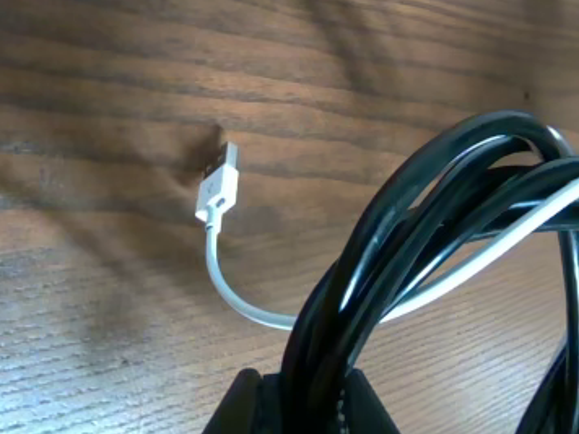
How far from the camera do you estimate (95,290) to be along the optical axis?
162 mm

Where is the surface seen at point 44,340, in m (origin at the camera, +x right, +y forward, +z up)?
(-0.071, 0.155, -0.036)

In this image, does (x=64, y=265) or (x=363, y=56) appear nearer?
(x=64, y=265)

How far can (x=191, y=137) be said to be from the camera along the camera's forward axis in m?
0.176

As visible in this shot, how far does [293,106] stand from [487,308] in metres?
0.158

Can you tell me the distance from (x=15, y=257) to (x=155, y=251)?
4.0cm

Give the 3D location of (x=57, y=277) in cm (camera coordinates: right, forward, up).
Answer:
(-6.8, 15.6, -1.8)

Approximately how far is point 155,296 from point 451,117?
162mm

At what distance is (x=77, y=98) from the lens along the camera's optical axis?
15.5cm

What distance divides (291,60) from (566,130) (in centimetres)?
20.2

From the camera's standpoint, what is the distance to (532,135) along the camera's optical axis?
0.325 feet

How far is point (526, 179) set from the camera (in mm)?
101

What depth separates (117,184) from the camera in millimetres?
164

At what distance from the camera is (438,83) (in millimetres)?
244

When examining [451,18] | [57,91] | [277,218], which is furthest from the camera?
[451,18]

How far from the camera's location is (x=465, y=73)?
0.255 meters

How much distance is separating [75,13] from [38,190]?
0.172 feet

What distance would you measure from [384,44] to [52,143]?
13.9 cm

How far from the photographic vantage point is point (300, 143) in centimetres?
20.2

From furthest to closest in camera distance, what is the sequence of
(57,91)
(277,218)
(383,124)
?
(383,124)
(277,218)
(57,91)

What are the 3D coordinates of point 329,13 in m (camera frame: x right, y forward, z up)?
(0.016, 0.205, 0.079)

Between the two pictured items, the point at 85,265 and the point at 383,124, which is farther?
the point at 383,124

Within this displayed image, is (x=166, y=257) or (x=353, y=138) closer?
(x=166, y=257)
